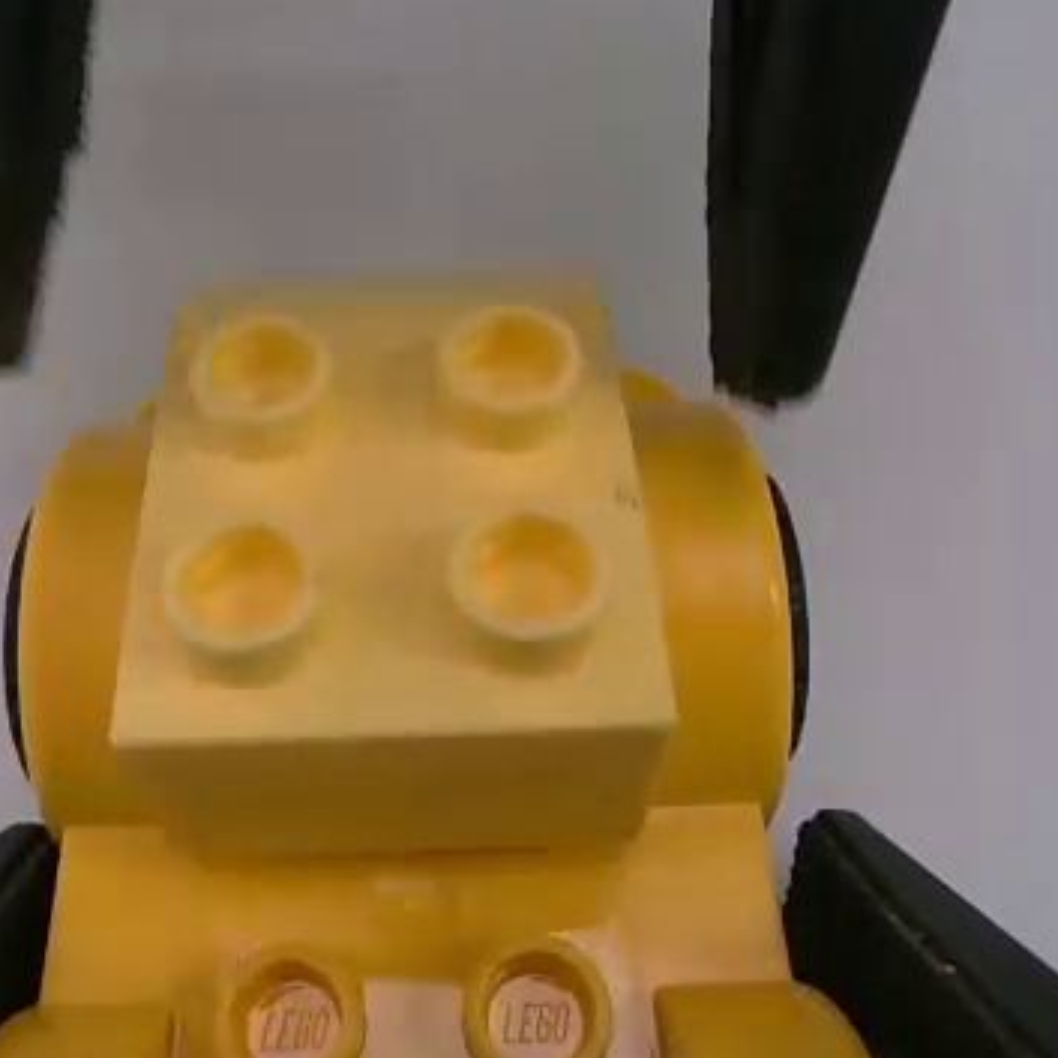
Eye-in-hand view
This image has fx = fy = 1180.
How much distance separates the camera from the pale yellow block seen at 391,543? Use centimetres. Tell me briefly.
The pale yellow block seen at 391,543 lies at roughly 7.5 centimetres from the camera.
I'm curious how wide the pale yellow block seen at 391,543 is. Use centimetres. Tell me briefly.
To fit around the pale yellow block seen at 391,543, the fingers should spread 3.3 centimetres.
